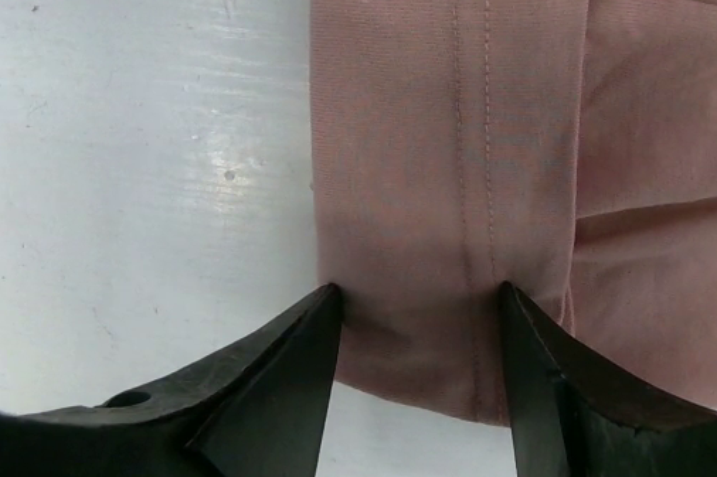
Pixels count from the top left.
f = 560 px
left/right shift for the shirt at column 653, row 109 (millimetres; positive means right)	57
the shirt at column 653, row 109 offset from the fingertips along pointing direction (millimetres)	27
